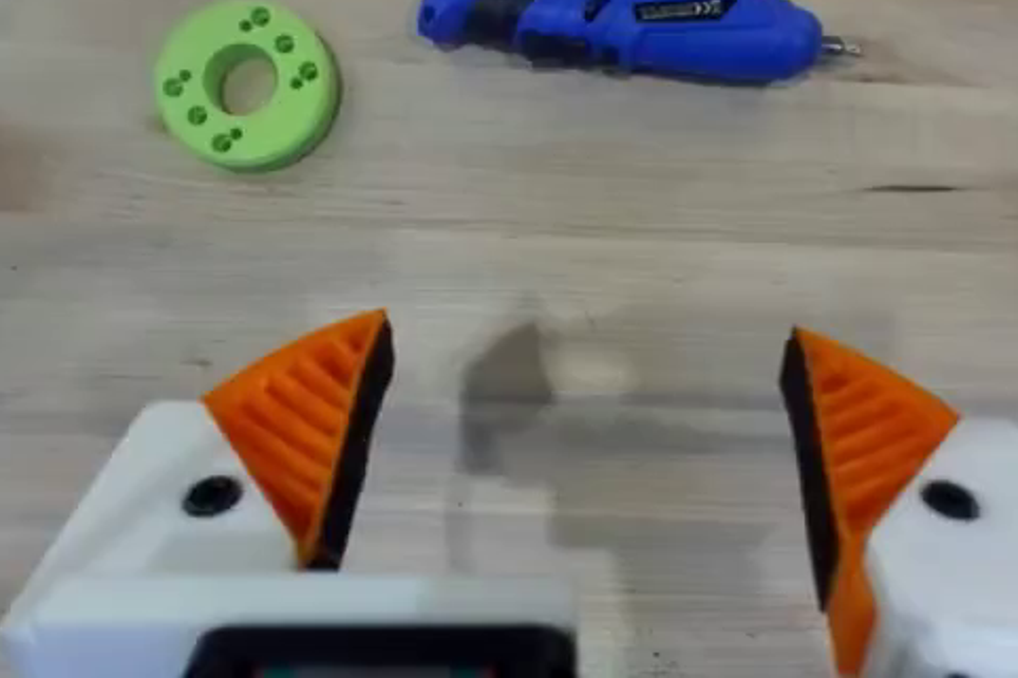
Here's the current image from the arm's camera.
required jaw opening for the green perforated disc (centimeters)	9.2
lens-to-green perforated disc distance (centimeters)	40.2
